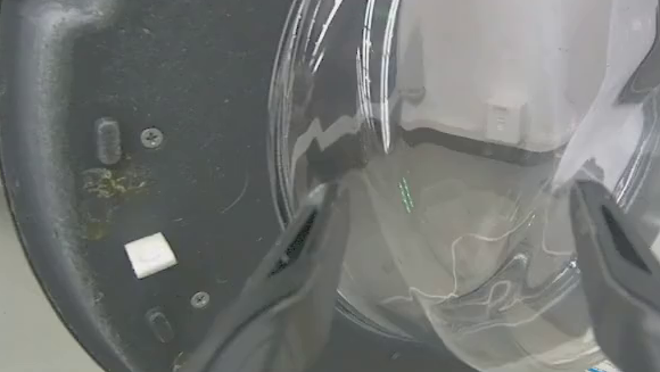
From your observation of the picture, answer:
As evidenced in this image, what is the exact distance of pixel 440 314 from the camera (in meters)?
0.246

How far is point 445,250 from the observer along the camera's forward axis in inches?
9.63

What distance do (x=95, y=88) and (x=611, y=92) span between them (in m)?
0.221

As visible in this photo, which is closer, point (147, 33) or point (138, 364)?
point (147, 33)

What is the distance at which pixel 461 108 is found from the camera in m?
0.233

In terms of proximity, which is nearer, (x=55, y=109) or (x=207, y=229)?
(x=55, y=109)

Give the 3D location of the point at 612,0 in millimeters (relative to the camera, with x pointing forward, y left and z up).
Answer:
(241, -133, 89)

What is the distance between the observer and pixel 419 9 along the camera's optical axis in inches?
8.72

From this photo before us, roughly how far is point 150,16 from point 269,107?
5.5cm

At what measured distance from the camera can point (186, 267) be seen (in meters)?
0.252

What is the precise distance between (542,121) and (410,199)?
0.073 metres

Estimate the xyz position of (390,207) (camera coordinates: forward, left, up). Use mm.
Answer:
(234, -25, -9)

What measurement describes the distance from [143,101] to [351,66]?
0.251 feet

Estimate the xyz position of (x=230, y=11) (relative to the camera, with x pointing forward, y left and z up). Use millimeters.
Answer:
(223, 36, 66)

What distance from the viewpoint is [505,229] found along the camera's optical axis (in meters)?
0.251

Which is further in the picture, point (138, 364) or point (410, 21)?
point (138, 364)

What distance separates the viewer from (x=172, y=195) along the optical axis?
0.781 ft

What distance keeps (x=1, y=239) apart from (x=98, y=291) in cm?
128.2

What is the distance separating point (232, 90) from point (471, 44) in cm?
9.9

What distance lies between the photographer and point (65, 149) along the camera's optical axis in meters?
0.216

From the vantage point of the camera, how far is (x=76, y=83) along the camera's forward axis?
210mm
